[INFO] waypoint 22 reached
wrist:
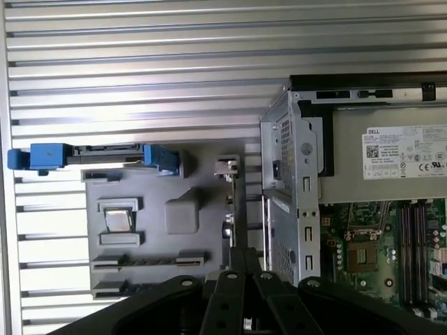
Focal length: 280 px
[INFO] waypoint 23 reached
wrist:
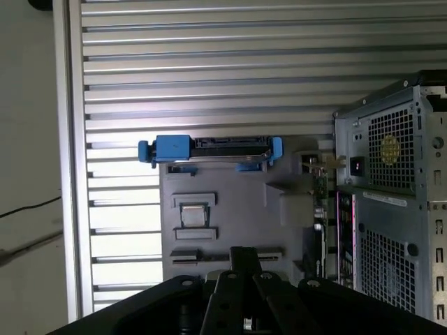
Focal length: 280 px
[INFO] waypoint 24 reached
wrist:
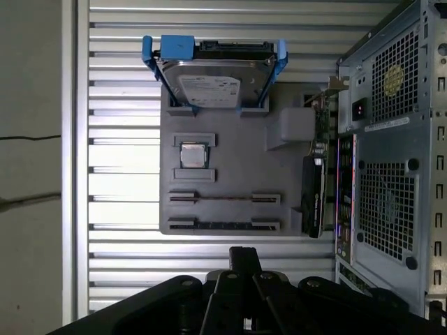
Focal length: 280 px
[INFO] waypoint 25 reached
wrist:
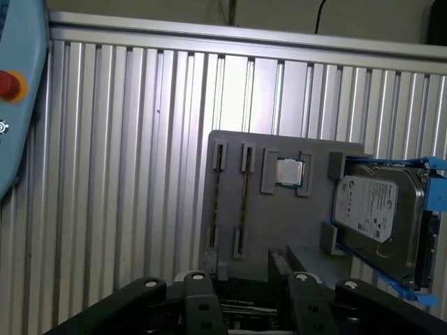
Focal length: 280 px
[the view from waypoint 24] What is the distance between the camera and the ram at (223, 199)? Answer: 36.8 cm
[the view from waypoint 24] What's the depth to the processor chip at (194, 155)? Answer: 36.2 cm
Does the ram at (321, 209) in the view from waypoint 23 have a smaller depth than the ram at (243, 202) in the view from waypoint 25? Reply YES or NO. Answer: YES
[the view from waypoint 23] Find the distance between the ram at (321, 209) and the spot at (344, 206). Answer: 6.4 cm
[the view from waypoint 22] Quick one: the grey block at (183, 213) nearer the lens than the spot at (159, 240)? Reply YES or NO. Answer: YES
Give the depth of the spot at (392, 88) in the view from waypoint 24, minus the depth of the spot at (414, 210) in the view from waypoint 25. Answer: 5.4 cm
